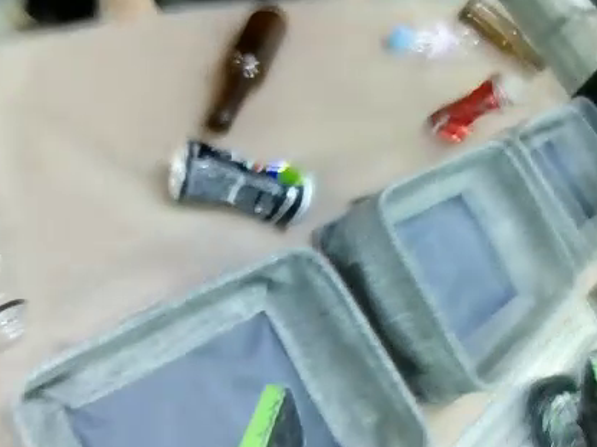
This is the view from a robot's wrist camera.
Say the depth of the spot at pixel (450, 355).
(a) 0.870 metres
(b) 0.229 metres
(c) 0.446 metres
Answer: c
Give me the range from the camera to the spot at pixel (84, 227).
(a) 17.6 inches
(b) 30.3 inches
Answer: a
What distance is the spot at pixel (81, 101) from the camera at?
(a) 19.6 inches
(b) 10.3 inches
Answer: a
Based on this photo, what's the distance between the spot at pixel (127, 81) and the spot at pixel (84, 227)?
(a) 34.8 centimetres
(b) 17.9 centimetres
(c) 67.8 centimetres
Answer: b
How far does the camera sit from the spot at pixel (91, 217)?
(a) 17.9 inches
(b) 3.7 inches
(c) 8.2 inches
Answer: a
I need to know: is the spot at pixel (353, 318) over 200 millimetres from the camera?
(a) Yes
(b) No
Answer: a
